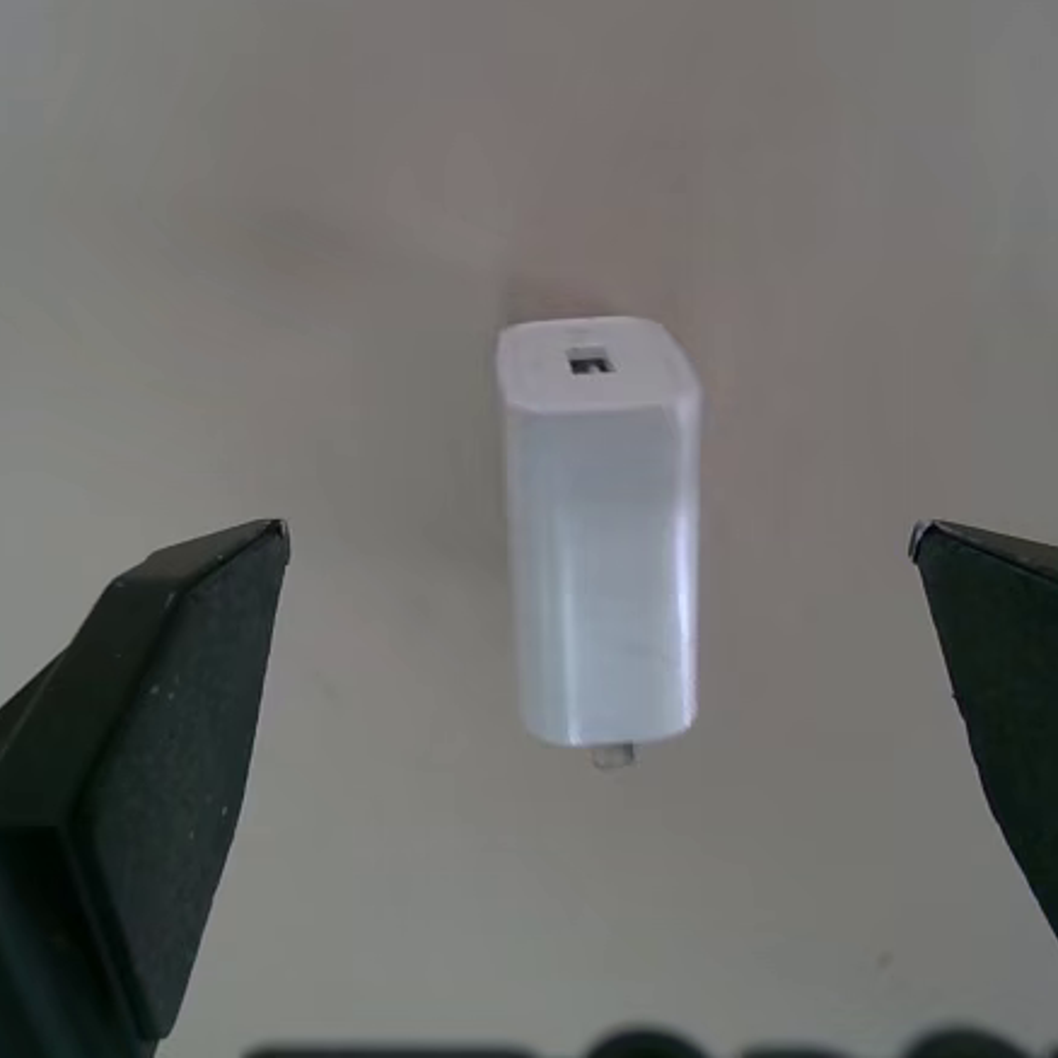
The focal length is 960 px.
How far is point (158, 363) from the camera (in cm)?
13.5
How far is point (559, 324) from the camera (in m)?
0.130
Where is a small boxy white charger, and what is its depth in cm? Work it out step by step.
Pixel: (600, 392)
Endpoints: (512, 548), (697, 535)
Span in pixels = √((697 − 512)² + (548 − 535)²) = 185 px
Real span ≈ 2.2 cm
Distance = focal length × real span / span in pixels = 960 × 2.2 / 185 = 11.4 cm
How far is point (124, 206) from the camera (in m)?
0.126
